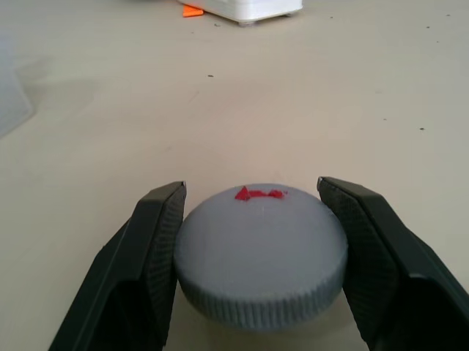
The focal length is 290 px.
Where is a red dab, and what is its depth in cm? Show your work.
Pixel: (245, 194)
Opposite edges: (238, 193), (284, 197)
Size in pixels = √((284 − 238)² + (197 − 193)²) = 46 px
True size ≈ 1.4 cm
Distance from the camera = focal length × true size / size in pixels = 290 × 1.4 / 46 = 8.8 cm
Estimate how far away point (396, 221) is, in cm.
6.6
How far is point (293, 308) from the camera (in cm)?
6.2
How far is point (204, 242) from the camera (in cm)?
7.7
